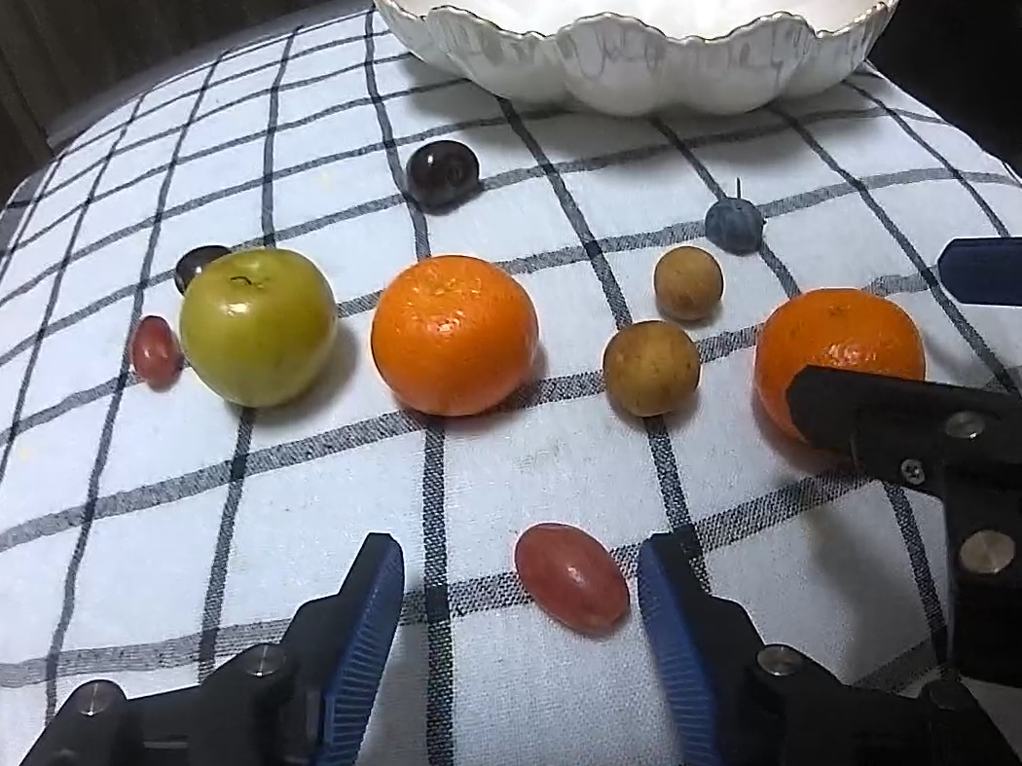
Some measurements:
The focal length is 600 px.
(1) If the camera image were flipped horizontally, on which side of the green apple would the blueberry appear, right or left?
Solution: left
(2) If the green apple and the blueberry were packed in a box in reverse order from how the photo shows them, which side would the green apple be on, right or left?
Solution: right
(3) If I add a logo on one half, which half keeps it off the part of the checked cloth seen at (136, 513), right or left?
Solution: right
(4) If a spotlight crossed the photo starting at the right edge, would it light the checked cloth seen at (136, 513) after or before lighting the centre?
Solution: after
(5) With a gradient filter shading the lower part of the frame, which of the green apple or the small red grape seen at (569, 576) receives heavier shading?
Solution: the small red grape
